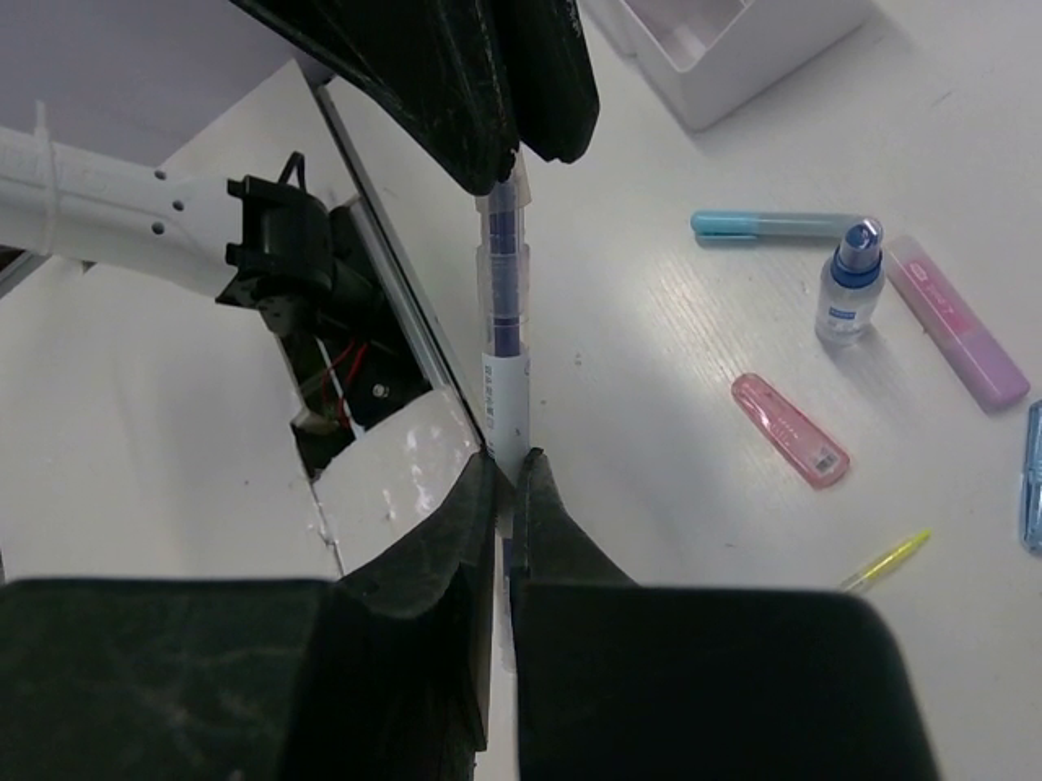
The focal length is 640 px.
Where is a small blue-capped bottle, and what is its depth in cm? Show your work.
Location: (852, 275)
Endpoints: (821, 277), (882, 284)
Size in pixels = sqrt((882 - 821)^2 + (284 - 277)^2) = 61 px
Actual size: about 3.0 cm
Distance from the camera = focal length * actual size / size in pixels = 640 * 3.0 / 61 = 31.5 cm
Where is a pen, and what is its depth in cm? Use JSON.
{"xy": [888, 562], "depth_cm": 36.7}
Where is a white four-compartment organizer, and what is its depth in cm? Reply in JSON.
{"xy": [707, 52], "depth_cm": 39.9}
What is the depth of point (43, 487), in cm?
63.5
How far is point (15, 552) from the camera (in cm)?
62.8
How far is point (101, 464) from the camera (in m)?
0.613
